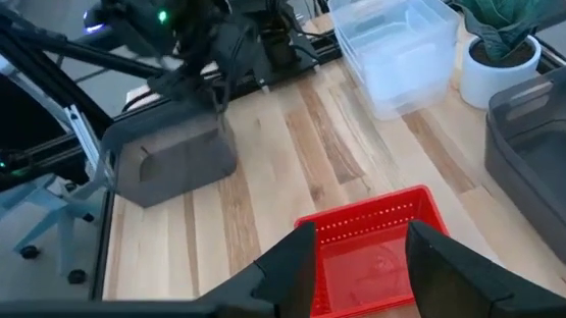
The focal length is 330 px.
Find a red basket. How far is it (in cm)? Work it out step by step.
Position in the image: (363, 283)
Opposite edges: (358, 201), (387, 308)
Size in the image = sqrt((387 - 358)^2 + (308 - 201)^2) = 111 px
True size: about 11.7 cm
Distance = focal length * true size / size in the image = 330 * 11.7 / 111 = 34.8 cm
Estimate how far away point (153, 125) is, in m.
0.63
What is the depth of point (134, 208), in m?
0.55
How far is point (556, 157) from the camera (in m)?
0.43
